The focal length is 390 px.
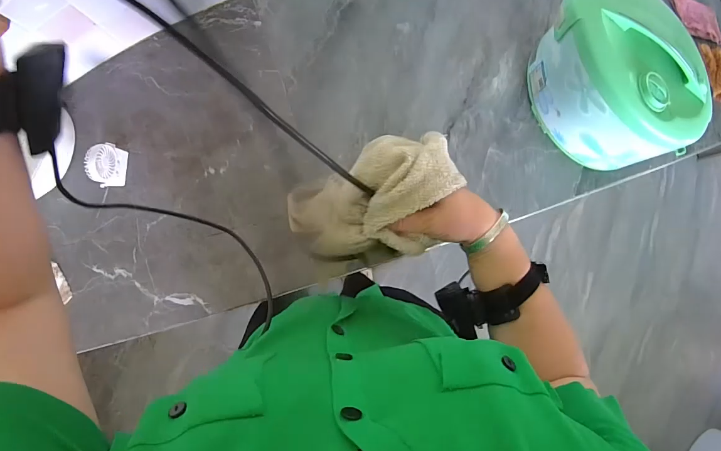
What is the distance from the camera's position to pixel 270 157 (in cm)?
65.4

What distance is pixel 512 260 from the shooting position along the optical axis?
36.1 centimetres

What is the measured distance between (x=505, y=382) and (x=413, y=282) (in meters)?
1.20

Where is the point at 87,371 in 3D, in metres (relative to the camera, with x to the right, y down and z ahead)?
(-1.294, 0.689, 1.411)

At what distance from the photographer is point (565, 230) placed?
62.17 inches

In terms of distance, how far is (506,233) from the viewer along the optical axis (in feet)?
1.20

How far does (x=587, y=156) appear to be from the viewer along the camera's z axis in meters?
0.59

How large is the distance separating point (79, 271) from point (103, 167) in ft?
0.80

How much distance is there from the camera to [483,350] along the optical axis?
0.23 m

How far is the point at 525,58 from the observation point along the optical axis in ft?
2.21

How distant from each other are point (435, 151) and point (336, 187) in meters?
0.10

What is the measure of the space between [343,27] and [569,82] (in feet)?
1.38

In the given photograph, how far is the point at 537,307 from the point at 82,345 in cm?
83.6

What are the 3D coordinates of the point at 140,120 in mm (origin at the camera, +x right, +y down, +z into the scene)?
(-432, -218, 663)

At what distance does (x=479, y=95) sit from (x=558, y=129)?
0.521 feet

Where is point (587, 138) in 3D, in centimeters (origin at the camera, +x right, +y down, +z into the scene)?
(37.7, -14.7, 54.7)

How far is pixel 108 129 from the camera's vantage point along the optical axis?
2.173ft

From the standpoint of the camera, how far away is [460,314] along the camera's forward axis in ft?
1.27
